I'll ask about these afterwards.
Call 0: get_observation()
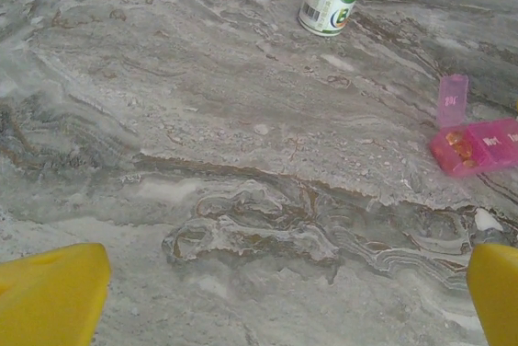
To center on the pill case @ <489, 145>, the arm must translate right.
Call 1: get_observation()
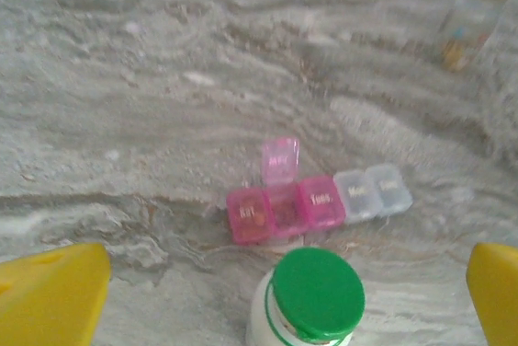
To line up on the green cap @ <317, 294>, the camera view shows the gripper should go down.
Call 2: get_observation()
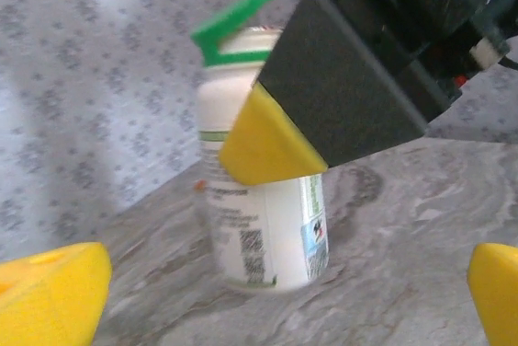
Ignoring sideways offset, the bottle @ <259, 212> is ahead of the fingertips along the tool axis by 41 mm.
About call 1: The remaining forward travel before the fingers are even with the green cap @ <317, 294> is 34 mm.
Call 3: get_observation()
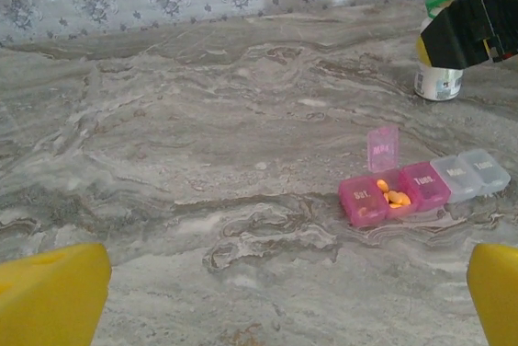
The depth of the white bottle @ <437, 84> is 402 mm.
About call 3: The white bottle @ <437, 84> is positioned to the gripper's right.
